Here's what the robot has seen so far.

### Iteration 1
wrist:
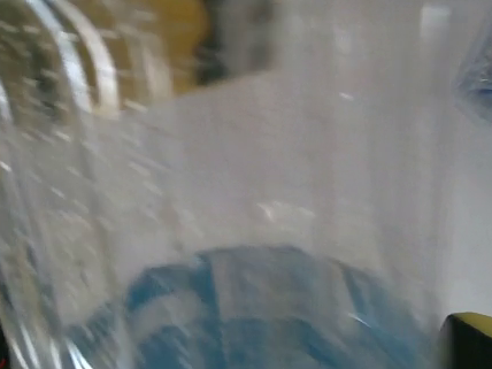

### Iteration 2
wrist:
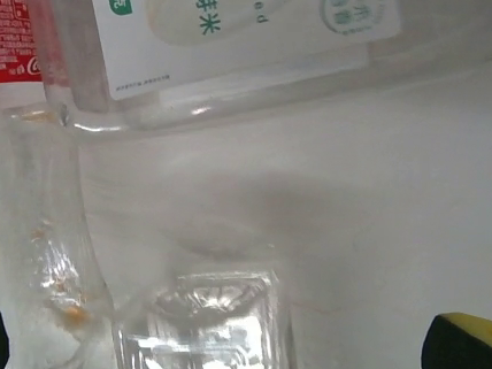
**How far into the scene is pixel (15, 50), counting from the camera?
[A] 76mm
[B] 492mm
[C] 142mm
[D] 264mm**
[C] 142mm

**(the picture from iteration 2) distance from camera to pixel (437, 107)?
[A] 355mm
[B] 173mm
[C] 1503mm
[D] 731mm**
[B] 173mm

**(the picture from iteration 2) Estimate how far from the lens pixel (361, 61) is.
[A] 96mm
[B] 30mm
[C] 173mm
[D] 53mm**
[C] 173mm

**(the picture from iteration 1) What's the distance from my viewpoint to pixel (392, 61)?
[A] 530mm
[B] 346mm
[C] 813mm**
[B] 346mm

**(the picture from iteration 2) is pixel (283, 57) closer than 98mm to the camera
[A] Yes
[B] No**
[B] No

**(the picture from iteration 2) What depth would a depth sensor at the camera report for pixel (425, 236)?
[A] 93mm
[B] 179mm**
[B] 179mm

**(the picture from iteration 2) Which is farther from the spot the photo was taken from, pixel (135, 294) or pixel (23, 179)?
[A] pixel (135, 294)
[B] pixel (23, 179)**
[A] pixel (135, 294)

